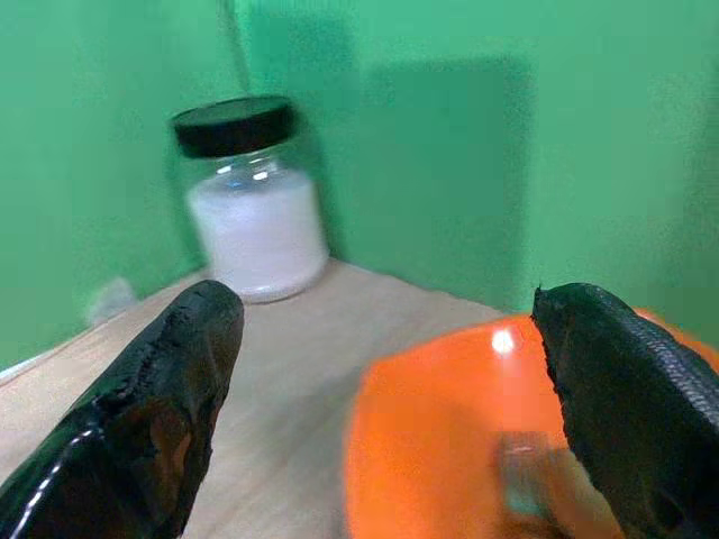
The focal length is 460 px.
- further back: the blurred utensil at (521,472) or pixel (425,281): pixel (425,281)
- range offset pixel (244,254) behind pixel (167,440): 30 centimeters
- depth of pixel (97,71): 34 centimeters
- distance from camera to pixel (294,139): 35 centimeters
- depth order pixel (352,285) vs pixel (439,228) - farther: pixel (352,285)
